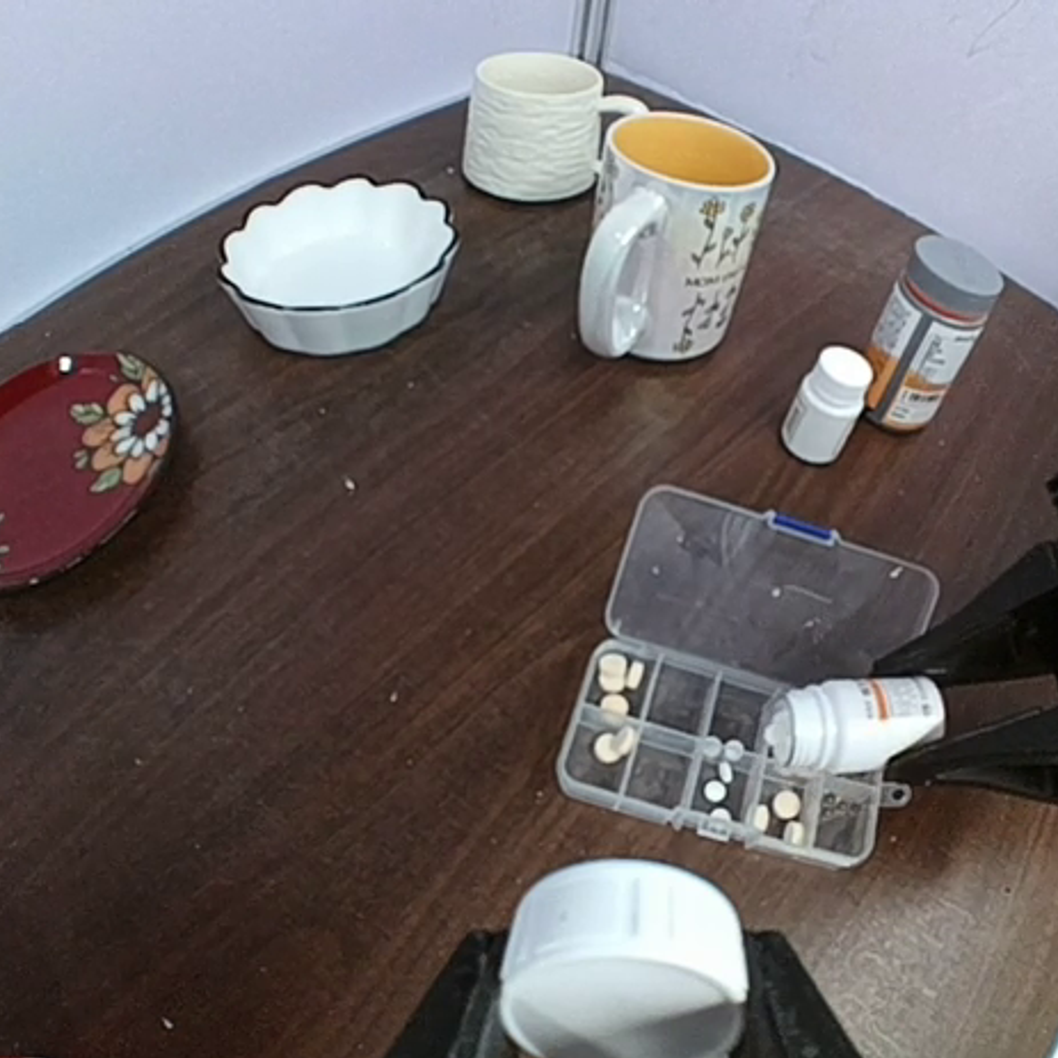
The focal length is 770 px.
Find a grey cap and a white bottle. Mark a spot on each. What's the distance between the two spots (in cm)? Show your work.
Grey cap: pixel (947, 273), depth ≈ 34.3 cm
White bottle: pixel (826, 412), depth ≈ 37.2 cm
Difference across the image ≈ 9.2 cm
Depth difference = 37.2 - 34.3 = 2.9 cm
Distance = √(difference across the image² + depth difference²) = √(9.2² + 2.9²) = 9.6 cm
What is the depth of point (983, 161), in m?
0.56
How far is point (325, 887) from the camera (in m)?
0.26
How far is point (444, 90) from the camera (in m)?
0.61
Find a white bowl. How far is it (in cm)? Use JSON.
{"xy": [337, 268], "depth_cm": 42.7}
